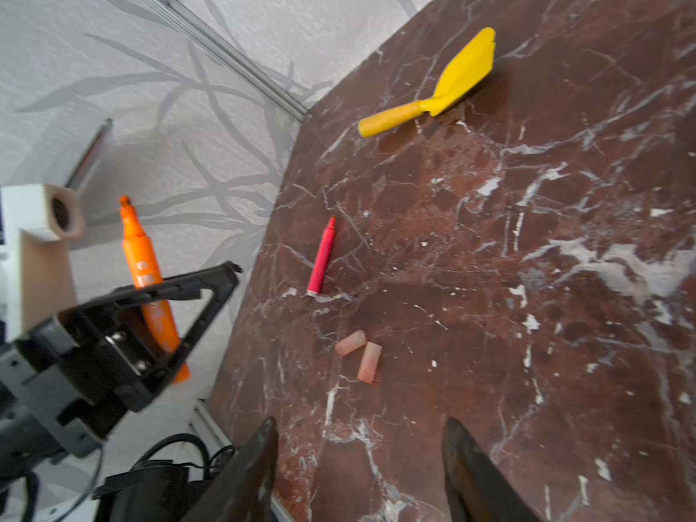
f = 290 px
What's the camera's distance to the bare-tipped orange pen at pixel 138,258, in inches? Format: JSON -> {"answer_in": 7}
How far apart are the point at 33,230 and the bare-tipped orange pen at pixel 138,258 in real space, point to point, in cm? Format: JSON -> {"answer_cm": 5}
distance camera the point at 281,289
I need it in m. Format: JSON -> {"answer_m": 0.53}
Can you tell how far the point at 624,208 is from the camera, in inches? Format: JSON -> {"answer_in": 7}
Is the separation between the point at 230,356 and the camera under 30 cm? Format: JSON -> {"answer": false}
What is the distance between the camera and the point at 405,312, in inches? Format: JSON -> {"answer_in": 12}
